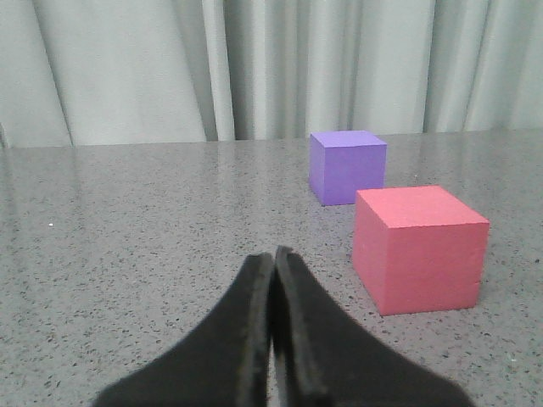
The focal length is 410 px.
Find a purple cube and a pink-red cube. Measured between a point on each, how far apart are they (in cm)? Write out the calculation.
Purple cube: at (348, 160), depth ≈ 39.3 cm
Pink-red cube: at (419, 243), depth ≈ 23.6 cm
Gap in the image plane ≈ 5.7 cm
Depth gap = 39.3 - 23.6 = 15.7 cm
Total distance = sqrt(gap in the image plane^2 + depth gap^2) = sqrt(5.7^2 + 15.7^2) = 16.7 cm
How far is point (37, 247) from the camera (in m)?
0.34
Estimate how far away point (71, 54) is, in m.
0.59
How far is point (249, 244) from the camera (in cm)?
33.5
